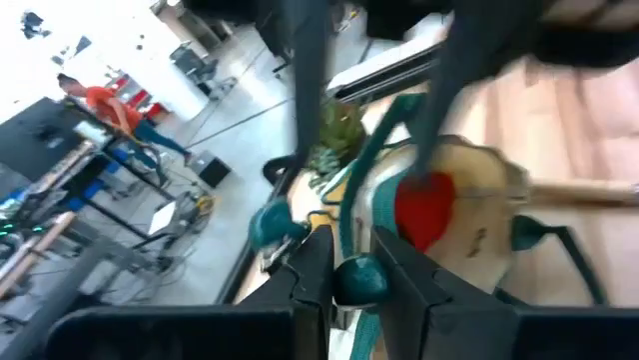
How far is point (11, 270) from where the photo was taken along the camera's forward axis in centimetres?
202.1

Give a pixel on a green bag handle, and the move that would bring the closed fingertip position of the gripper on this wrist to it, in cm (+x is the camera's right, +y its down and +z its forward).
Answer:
[360, 282], offset (0.0, 0.8, -2.3)

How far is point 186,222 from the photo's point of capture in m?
2.886

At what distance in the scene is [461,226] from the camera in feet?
0.480

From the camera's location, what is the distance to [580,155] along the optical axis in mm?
282

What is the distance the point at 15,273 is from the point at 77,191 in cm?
74.7

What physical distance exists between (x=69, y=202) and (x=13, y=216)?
1.101ft

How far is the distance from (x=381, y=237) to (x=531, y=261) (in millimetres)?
219

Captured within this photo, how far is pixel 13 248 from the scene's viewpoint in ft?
7.862

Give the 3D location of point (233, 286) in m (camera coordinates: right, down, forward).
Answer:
(-0.125, 0.145, 0.453)

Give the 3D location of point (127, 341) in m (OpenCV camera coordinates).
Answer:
(-0.022, 0.018, 0.036)

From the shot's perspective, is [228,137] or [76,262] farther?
[228,137]

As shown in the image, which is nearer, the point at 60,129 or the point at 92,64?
the point at 60,129

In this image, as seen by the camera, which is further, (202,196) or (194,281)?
(202,196)

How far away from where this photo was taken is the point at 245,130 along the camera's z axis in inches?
147.72

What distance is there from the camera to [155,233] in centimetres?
290.1

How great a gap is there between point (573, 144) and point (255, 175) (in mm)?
2652

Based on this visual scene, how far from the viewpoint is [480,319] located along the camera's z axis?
0.043 meters
